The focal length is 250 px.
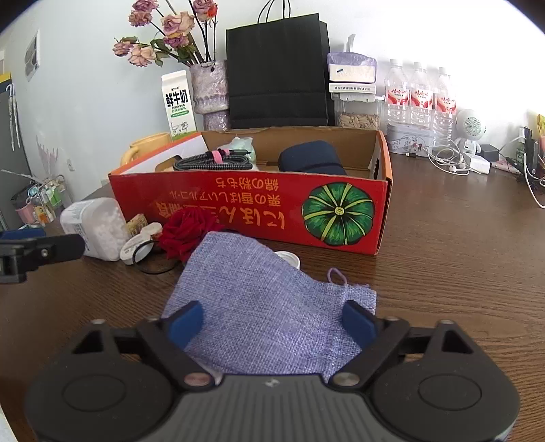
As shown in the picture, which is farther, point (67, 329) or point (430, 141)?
point (430, 141)

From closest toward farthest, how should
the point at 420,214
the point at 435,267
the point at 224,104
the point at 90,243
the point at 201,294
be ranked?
1. the point at 201,294
2. the point at 435,267
3. the point at 90,243
4. the point at 420,214
5. the point at 224,104

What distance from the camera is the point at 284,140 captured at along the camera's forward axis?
39.8 cm

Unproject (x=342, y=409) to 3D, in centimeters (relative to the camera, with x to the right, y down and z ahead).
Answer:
(1.5, 3.5, 4.5)

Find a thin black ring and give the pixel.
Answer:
(153, 261)

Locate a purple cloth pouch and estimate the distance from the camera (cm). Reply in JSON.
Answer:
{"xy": [268, 306], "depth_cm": 14.6}

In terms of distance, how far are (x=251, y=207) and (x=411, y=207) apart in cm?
19.8

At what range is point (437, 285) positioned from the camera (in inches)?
6.80

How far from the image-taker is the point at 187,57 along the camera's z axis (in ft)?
1.71

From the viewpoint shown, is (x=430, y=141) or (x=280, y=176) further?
(x=430, y=141)

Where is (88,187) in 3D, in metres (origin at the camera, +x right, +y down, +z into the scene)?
(-1.143, -0.359, 1.235)

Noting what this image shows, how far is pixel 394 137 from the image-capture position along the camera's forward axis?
461 millimetres

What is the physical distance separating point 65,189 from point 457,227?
6.680 feet

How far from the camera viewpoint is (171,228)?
204mm

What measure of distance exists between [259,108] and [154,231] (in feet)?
1.48

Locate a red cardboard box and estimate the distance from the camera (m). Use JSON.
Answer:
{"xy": [238, 207], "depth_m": 0.228}

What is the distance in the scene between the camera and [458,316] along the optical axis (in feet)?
0.48

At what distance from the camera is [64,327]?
0.16 m

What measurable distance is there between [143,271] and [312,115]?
49.1 cm

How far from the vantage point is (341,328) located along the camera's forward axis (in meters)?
0.14
